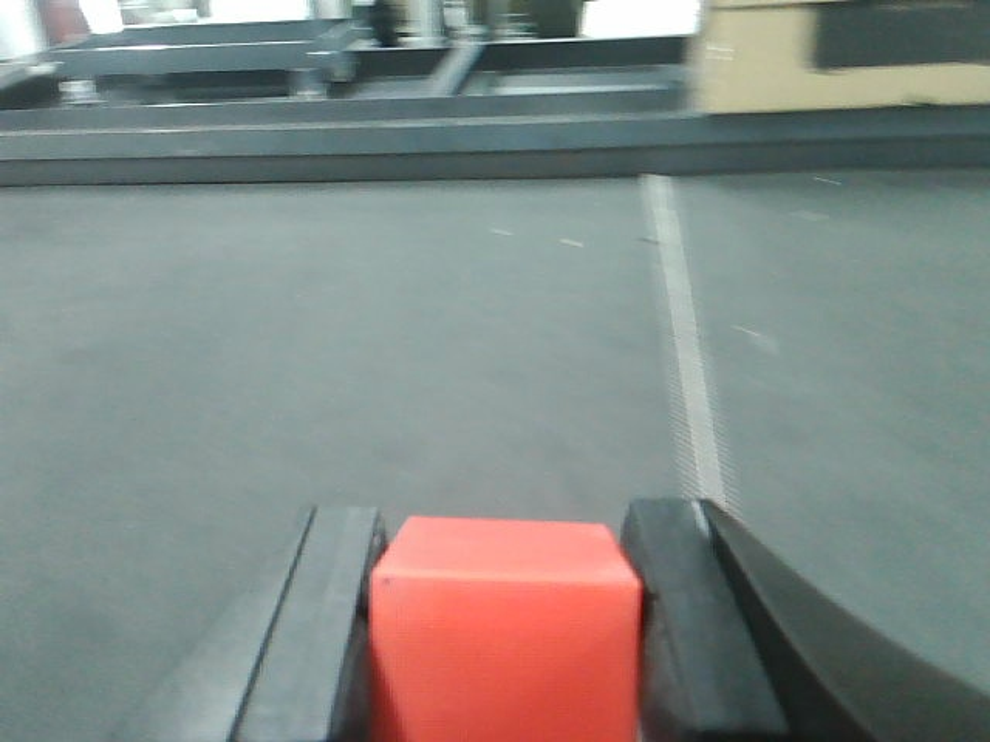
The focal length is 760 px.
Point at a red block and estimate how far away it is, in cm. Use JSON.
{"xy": [506, 619], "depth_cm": 9.2}
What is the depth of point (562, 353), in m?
0.692
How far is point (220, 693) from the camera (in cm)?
7.6
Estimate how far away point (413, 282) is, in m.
0.831
